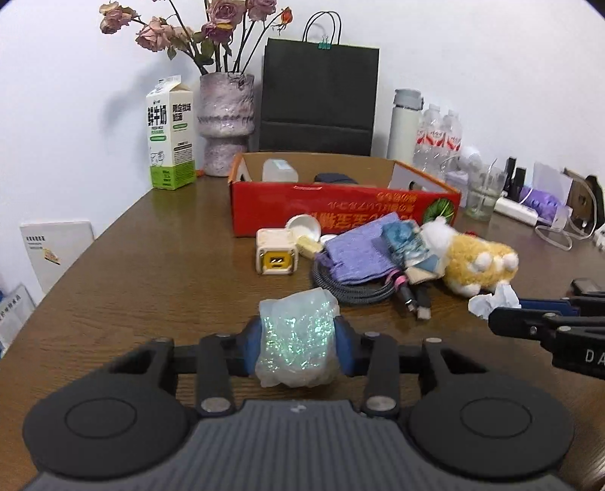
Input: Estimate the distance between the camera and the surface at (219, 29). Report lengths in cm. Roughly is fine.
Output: around 37 centimeters
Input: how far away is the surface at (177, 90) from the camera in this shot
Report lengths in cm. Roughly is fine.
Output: around 43 centimeters
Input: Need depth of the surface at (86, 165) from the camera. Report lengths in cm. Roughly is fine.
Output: around 63 centimeters
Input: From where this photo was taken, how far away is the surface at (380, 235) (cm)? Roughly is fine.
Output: around 30 centimeters
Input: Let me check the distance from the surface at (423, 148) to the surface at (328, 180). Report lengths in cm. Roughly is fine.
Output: around 36 centimeters
